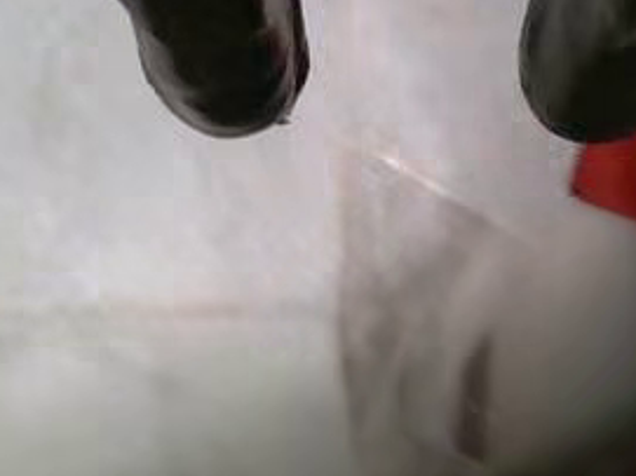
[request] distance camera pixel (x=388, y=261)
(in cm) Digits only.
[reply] 68.9
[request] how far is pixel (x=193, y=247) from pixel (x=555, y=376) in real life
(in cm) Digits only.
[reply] 30.9
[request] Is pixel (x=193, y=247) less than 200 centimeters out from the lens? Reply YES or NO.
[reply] YES
